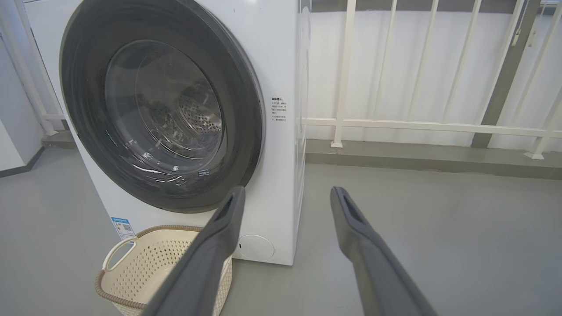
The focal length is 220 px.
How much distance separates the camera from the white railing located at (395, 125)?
around 113.1 centimetres
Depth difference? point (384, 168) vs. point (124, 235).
around 49.9 centimetres
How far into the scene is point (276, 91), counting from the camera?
around 40.4 centimetres
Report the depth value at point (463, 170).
around 110.6 centimetres
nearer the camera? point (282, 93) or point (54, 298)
point (282, 93)
